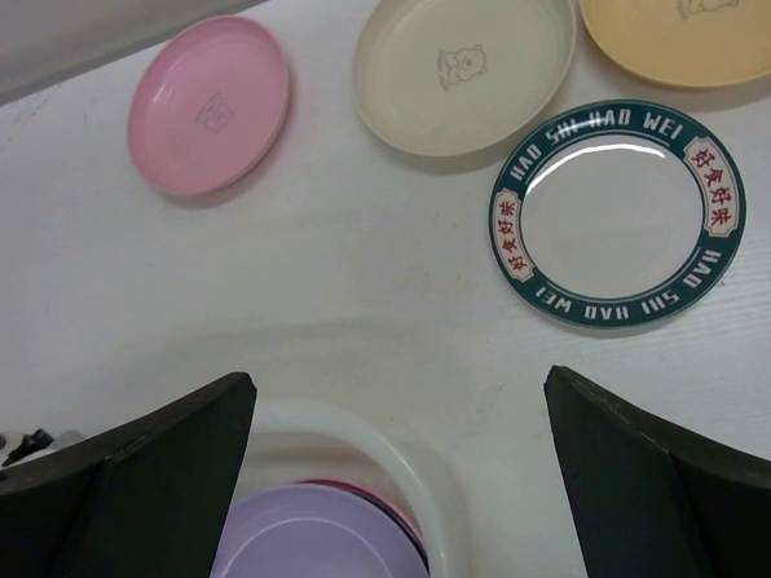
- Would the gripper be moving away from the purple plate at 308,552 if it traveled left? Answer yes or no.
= No
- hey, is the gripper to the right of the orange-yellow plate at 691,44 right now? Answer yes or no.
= No
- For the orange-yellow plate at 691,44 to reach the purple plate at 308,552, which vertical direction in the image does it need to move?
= down
